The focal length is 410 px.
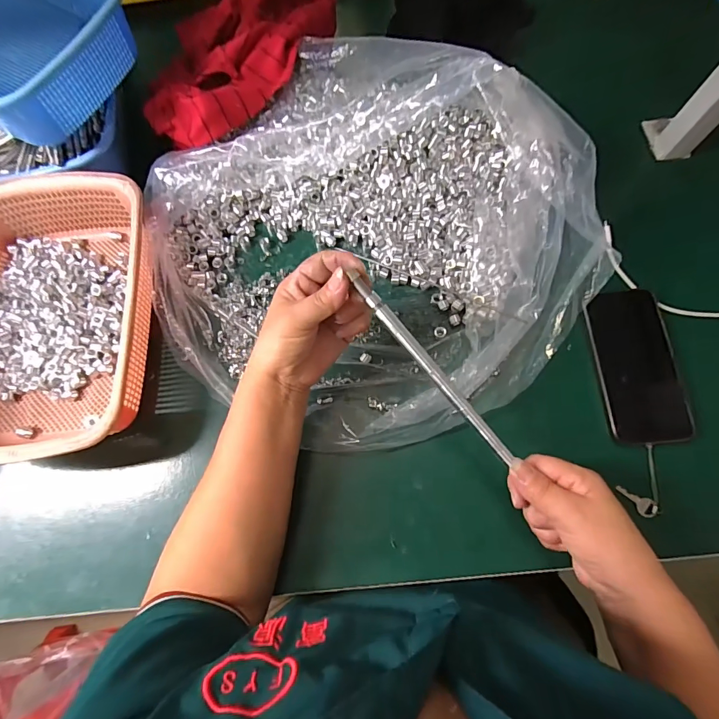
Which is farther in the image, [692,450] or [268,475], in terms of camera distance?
[692,450]

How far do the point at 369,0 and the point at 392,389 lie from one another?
59.3 cm

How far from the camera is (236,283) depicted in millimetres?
469

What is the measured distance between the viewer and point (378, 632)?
233 mm

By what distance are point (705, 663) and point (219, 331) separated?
487mm

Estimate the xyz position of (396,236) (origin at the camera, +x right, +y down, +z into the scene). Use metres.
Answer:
(0.042, -0.139, 0.462)

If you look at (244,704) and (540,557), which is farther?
(540,557)

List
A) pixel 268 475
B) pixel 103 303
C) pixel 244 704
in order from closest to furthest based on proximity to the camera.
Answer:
1. pixel 244 704
2. pixel 268 475
3. pixel 103 303

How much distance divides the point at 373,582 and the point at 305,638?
158 millimetres

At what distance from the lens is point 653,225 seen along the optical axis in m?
0.49

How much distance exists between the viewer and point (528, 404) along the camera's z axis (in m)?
0.41

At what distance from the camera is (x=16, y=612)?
377 millimetres

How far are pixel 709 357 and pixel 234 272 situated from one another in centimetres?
51.8

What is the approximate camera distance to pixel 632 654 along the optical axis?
0.31m

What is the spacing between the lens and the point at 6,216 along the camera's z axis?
0.46 m

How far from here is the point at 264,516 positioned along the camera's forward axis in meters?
0.34

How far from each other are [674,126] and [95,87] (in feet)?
2.10

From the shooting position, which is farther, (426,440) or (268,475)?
(426,440)

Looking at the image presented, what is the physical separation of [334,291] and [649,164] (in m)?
0.45

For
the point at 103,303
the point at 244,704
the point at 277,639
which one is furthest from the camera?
the point at 103,303

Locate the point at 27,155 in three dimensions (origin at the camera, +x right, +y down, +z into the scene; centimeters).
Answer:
(-36.6, -22.5, 45.0)

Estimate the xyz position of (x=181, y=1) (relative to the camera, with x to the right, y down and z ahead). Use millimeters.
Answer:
(-260, -523, 596)

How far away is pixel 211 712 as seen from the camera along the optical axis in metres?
0.20
